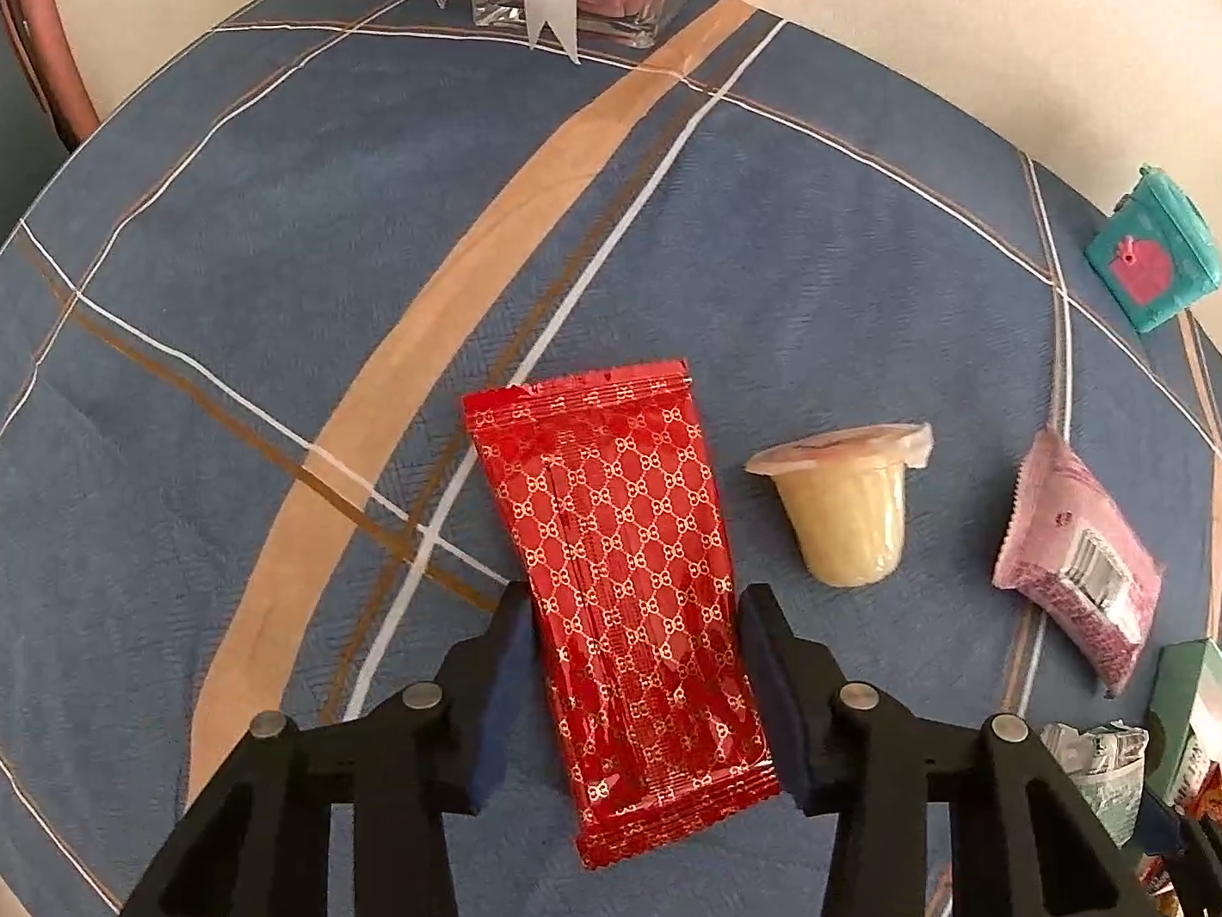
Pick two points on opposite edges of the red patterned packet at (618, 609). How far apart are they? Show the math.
Real span ~ 4.6 cm
Edge pixels: (540, 629), (732, 582)
Span in pixels = sqrt((732 - 540)**2 + (629 - 582)**2) = 198 px
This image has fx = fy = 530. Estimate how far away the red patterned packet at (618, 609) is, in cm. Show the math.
Depth = focal length * real span / span in pixels = 530 * 4.6 / 198 = 12.3 cm
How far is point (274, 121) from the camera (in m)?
0.17
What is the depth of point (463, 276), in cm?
15.3
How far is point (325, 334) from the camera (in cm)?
14.0
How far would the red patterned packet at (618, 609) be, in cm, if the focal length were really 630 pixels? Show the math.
Depth = focal length * real span / span in pixels = 630 * 4.6 / 198 = 14.6 cm
